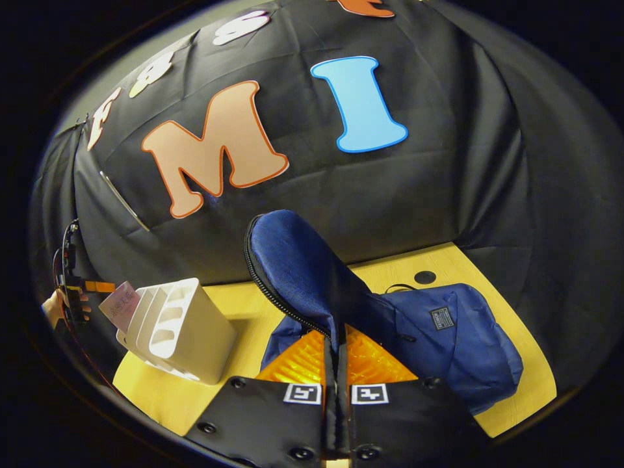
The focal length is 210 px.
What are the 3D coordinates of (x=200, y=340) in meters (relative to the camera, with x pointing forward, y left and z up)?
(0.344, 0.249, -0.250)

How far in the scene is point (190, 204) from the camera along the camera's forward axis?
0.51 meters

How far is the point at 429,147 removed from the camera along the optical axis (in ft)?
1.22

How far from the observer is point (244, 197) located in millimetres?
489

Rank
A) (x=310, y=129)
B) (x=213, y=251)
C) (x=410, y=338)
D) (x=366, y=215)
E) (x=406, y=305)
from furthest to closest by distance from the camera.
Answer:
(x=213, y=251)
(x=366, y=215)
(x=310, y=129)
(x=406, y=305)
(x=410, y=338)

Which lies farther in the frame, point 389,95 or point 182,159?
point 182,159

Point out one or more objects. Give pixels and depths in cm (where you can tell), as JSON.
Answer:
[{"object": "yellow table", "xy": [249, 302], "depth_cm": 57.7}, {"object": "bookshelf", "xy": [187, 325], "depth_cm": 32.5}, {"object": "pink book", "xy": [119, 307]}]

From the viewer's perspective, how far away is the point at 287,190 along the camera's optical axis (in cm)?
47.1

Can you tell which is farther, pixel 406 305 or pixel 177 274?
pixel 177 274

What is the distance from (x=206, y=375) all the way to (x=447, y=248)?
71.4 centimetres

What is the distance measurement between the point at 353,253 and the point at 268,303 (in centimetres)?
28.9

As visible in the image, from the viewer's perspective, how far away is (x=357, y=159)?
1.359 feet

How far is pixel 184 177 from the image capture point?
46.8 cm

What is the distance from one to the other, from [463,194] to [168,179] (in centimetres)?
79.7

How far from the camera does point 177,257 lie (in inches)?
24.98

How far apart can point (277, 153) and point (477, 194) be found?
49.8 centimetres

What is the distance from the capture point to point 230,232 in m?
0.55

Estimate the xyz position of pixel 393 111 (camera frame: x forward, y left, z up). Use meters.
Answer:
(0.348, -0.162, 0.301)
